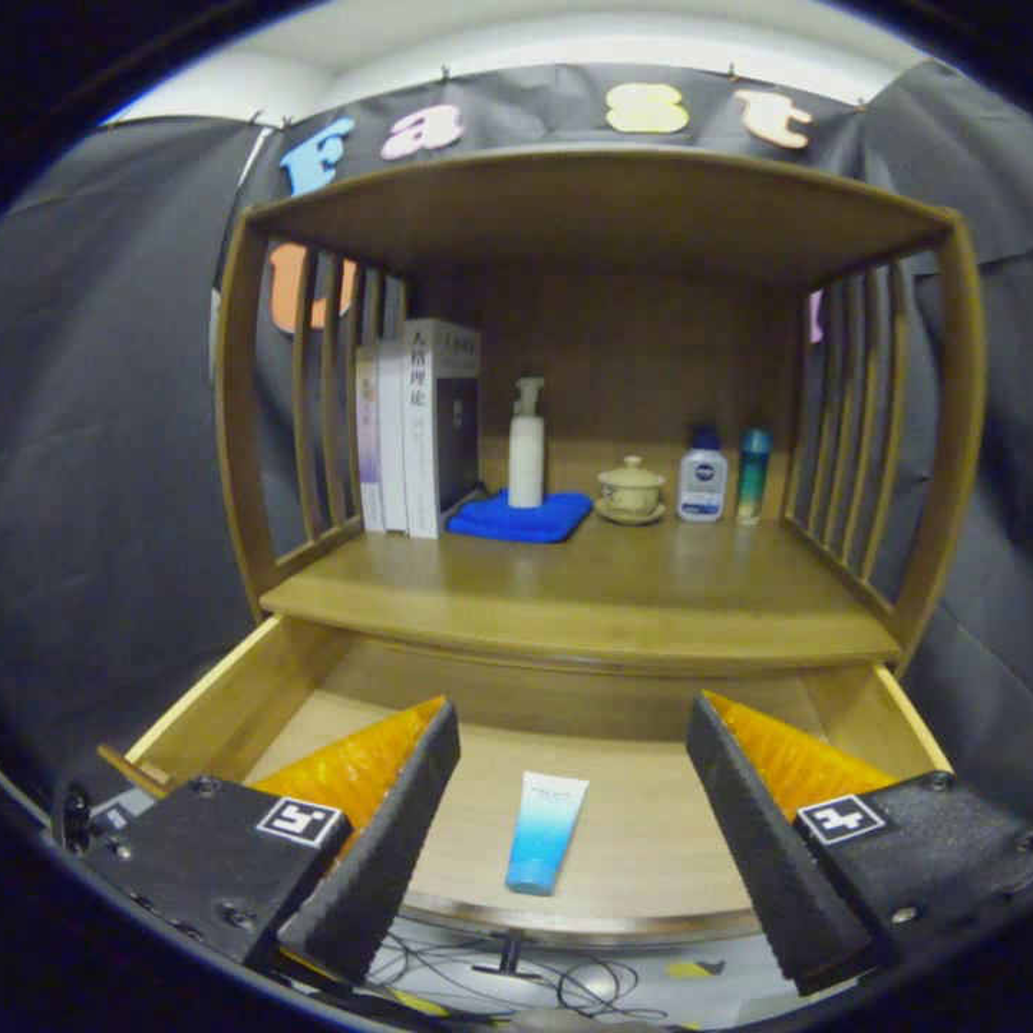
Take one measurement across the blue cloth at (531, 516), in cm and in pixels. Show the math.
Real span ≈ 15.1 cm
Opposite edges: (454, 515), (583, 517)
Span in the image = √((583 - 454)² + (517 - 515)²) = 129 px
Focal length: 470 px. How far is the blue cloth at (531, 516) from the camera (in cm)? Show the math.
Depth = focal length · real span / span in the image = 470 · 15.1 / 129 = 55.0 cm
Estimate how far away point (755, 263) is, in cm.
41.0
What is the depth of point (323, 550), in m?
0.443
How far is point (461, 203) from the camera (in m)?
0.280
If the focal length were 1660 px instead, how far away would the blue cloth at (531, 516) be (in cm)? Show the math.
Depth = focal length · real span / span in the image = 1660 · 15.1 / 129 = 194.3 cm
